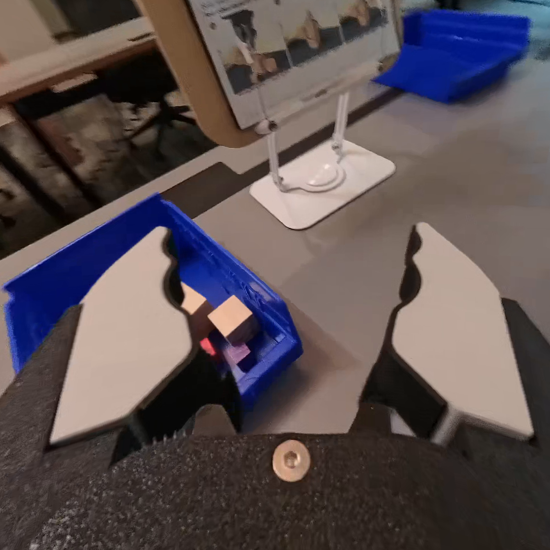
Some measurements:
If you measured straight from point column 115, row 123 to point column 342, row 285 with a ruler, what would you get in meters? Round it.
3.21 m

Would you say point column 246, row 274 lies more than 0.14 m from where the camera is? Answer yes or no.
yes

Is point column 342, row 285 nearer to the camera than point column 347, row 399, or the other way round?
point column 347, row 399

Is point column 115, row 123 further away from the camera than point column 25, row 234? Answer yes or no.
yes

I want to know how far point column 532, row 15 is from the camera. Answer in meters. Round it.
2.32 m

